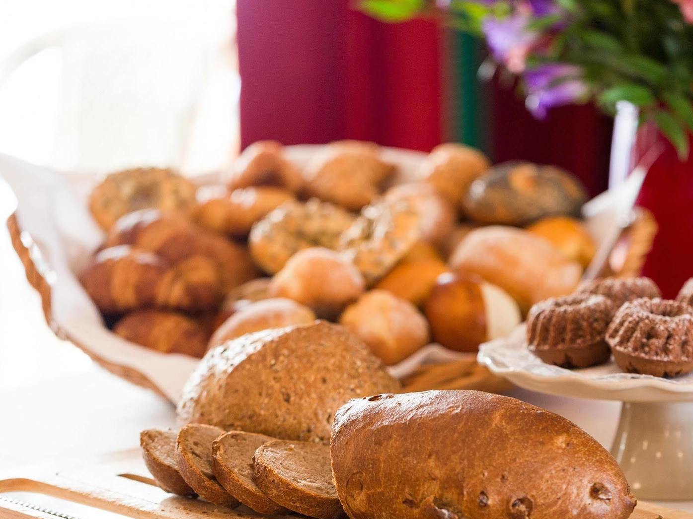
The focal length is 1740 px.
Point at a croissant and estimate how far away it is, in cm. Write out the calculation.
Location: (184, 243)
Edge pixels: (114, 224), (257, 271)
Apparent size = √((257 - 114)² + (271 - 224)²) = 151 px
Actual size ≈ 13.0 cm
Depth = focal length · actual size / apparent size = 1740 · 13.0 / 151 = 149.8 cm
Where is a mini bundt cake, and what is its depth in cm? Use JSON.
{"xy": [657, 338], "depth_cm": 111.6}
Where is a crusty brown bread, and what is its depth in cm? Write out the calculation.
Location: (474, 468)
Edge pixels: (331, 447), (635, 500)
Apparent size = √((635 - 331)² + (500 - 447)²) = 309 px
Actual size ≈ 17.8 cm
Depth = focal length · actual size / apparent size = 1740 · 17.8 / 309 = 100.2 cm
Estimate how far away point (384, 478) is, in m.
1.009
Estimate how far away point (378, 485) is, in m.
1.010
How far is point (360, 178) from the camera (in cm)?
162.9
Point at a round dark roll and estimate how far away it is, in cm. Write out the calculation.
Location: (521, 195)
Edge pixels: (462, 200), (584, 189)
Apparent size = √((584 - 462)² + (200 - 189)²) = 122 px
Actual size ≈ 11.1 cm
Depth = focal length · actual size / apparent size = 1740 · 11.1 / 122 = 158.3 cm
